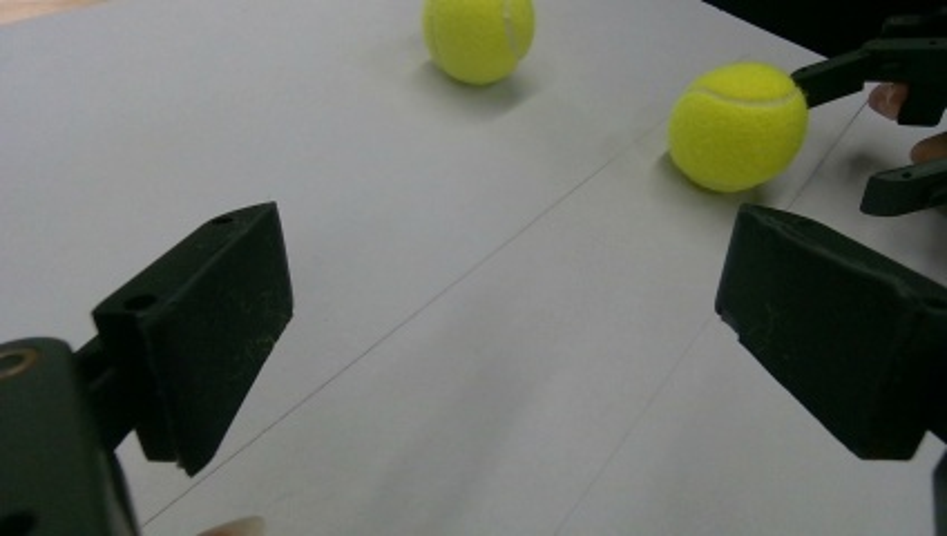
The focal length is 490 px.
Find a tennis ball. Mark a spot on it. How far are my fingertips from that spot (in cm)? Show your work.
Where the fingertips would meet: pixel (494, 247), depth ≈ 10.8 cm
Tennis ball: pixel (740, 110), depth ≈ 23.4 cm
Ahead = object depth - fingertip depth = 23.4 - 10.8 = 12.6 cm
Right of the fingertips ≈ 12.5 cm
Down from the fingertips ≈ -7.2 cm
Straight-line distance = √(ahead² + right² + down²) = √(12.6² + 12.5² + (-7.2)²) = 19.2 cm
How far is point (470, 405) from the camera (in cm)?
18.0
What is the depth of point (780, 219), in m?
0.082
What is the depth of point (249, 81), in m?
0.277
